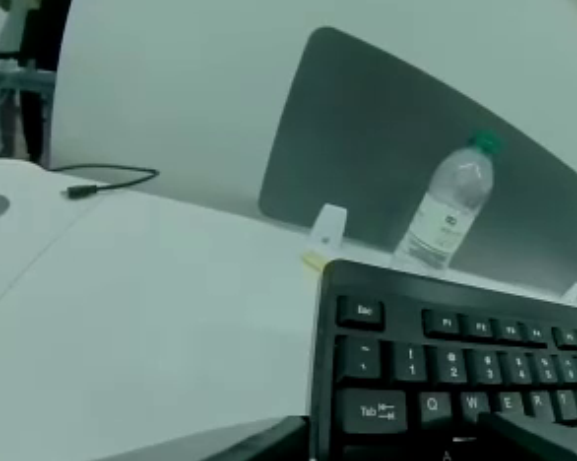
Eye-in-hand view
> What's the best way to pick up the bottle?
Gently around its middle, without squeezing.
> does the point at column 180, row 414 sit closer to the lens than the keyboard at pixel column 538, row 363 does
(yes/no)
no
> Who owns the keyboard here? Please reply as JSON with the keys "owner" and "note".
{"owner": null, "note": "The photo can't show who owns the keyboard."}
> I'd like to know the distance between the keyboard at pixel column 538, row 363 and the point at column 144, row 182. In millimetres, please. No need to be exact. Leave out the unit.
523
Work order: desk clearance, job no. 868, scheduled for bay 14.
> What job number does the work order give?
The work order gives job number 868.
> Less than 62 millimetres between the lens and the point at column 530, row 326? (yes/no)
no
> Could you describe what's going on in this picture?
A black keyboard sits on a white desk, with a clear plastic bottle with a green cap behind it. A grey panel stands at the back, and a black cable lies on the desk to the left. Dark gripper parts show along the bottom edge.
